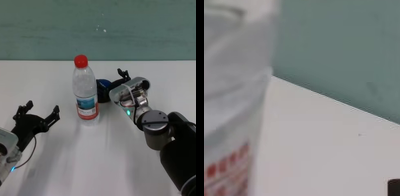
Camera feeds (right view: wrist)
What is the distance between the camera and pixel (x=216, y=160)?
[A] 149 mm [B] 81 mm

B

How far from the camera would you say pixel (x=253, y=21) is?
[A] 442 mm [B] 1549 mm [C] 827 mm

A

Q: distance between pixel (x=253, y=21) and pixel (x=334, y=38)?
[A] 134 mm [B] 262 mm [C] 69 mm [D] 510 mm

C

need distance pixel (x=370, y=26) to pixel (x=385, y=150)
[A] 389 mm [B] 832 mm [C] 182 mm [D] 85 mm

D

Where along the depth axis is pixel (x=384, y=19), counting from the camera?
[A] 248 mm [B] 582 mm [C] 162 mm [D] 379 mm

D

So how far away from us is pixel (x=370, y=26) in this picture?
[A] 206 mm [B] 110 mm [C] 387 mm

C

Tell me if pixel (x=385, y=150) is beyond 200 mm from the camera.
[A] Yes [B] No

A

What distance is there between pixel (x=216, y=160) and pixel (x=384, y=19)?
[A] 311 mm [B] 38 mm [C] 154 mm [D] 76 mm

A

